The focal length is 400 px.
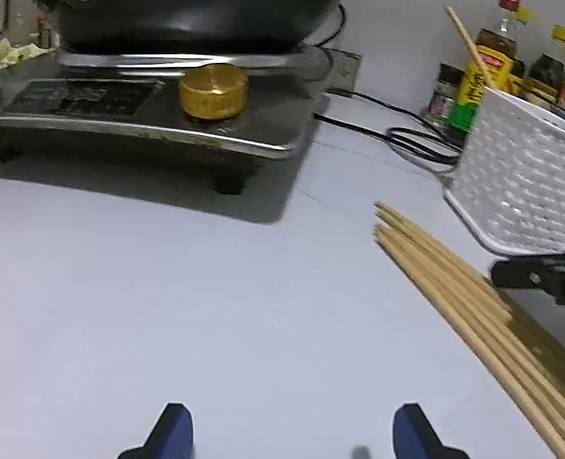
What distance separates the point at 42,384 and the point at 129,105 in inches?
7.02

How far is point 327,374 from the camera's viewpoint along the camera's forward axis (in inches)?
6.79

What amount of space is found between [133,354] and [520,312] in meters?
0.23

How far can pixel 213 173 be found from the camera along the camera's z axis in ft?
0.96

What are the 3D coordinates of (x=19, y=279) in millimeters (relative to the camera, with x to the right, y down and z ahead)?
(-150, 22, 194)

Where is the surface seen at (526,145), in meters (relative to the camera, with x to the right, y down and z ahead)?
(0.176, -0.070, 0.252)

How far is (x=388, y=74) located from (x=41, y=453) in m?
0.68

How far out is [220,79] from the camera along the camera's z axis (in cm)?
22.3

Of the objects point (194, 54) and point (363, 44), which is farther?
point (363, 44)

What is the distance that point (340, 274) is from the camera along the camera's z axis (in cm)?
23.6

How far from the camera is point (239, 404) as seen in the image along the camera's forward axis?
0.504ft

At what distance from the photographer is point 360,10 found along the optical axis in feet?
1.91

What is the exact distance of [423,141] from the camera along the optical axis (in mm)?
511

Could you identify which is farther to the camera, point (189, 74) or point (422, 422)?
point (189, 74)

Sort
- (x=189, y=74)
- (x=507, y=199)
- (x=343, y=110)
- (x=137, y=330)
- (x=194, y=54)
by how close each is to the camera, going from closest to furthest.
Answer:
(x=137, y=330)
(x=189, y=74)
(x=507, y=199)
(x=194, y=54)
(x=343, y=110)

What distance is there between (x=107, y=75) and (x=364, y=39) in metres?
0.47

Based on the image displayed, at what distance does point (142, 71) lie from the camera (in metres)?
0.28

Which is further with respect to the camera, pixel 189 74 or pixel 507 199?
pixel 507 199

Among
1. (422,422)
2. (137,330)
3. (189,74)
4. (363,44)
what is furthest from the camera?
(363,44)

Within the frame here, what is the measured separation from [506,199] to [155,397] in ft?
0.90

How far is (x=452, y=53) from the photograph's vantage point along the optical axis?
1.929 ft

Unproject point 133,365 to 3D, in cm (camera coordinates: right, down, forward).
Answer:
(-6.6, 5.8, 16.1)

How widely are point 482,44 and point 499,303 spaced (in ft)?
1.37
